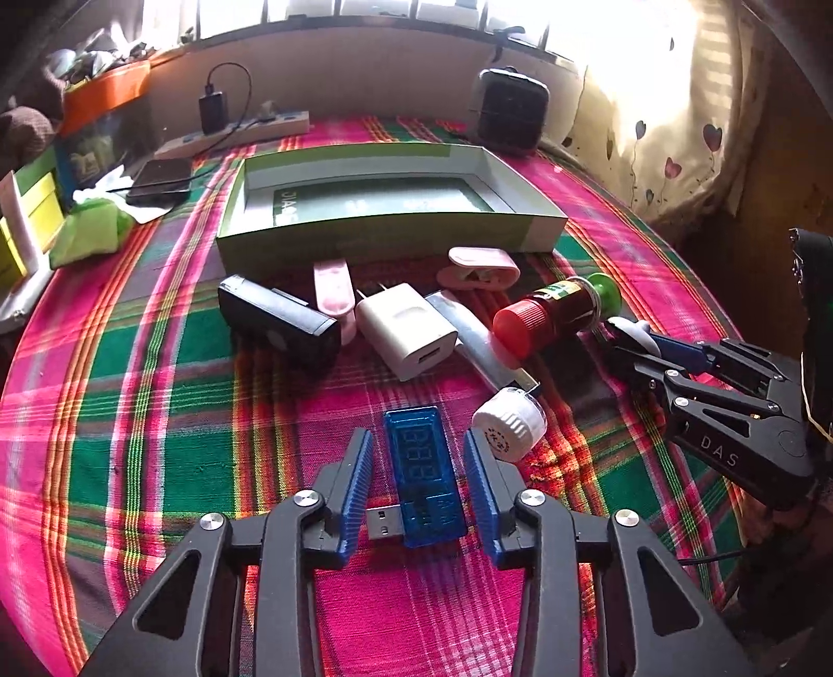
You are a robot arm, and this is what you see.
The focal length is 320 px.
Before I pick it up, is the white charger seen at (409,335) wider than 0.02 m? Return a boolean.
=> true
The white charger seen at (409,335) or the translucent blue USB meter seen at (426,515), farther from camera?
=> the white charger
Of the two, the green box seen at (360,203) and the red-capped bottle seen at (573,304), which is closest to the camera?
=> the red-capped bottle
